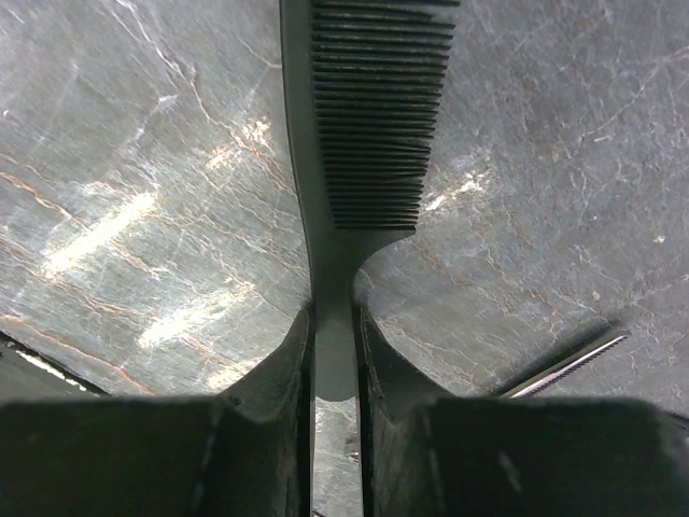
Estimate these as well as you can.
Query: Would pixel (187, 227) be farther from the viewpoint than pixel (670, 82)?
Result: Yes.
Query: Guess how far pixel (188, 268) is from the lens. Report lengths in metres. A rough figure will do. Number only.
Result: 0.14
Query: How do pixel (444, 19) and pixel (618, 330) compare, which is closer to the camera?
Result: pixel (444, 19)
